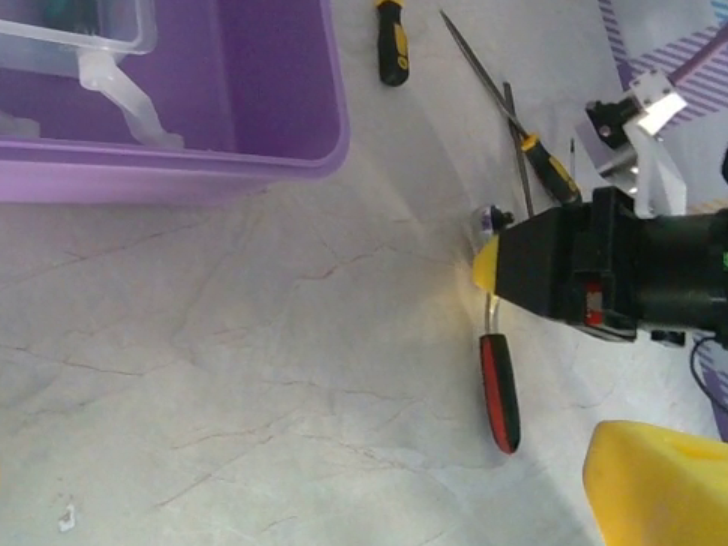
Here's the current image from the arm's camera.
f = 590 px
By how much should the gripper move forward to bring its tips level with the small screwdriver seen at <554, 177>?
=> 13.5 in
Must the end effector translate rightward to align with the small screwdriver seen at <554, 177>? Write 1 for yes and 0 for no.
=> 1
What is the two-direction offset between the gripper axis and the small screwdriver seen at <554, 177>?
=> right by 8.0 in / down by 3.3 in
